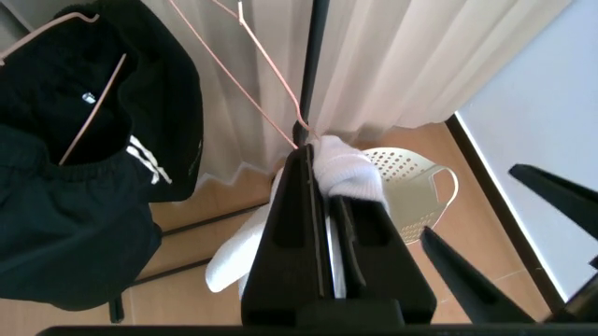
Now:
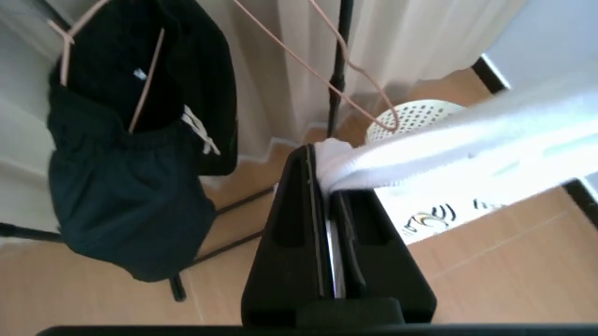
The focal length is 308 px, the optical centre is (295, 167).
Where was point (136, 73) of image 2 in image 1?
[85, 97]
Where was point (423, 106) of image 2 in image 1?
[392, 153]
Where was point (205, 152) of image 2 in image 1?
[152, 182]
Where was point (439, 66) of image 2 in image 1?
[413, 116]
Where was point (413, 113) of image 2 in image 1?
[382, 158]
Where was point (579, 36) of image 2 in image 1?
[537, 112]
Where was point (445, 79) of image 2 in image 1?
[418, 129]
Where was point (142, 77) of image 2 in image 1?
[91, 102]
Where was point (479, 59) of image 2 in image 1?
[452, 115]
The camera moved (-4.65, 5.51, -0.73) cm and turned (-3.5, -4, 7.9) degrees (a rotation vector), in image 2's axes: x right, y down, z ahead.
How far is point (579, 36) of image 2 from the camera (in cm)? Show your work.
Same point in image 1: (537, 112)
Lens distortion: small
Without the rotation = (537, 112) rotated by (3.5, 4, -7.9) degrees = (566, 51)
Shift in y = 51 - 36 = 15 px
Pixels from centre = 51 - 167 = -116 px
Depth = (focal length * move down - pixels from centre * move ahead) / shift = (308 * 5.51 - (-116) * (-0.73)) / 15 = (1697.08 - 84.68) / 15 = 1612.4 / 15 = 107.5 cm
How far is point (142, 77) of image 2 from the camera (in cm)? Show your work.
Same point in image 1: (91, 102)
Lens distortion: small
Without the rotation = (91, 102) rotated by (3.5, 4, -7.9) degrees = (111, 112)
Shift in y = 112 - 77 = 35 px
Pixels from centre = 112 - 167 = -55 px
Depth = (focal length * move down - pixels from centre * move ahead) / shift = (308 * 5.51 - (-55) * (-0.73)) / 35 = (1697.08 - 40.15) / 35 = 1656.93 / 35 = 47.3 cm
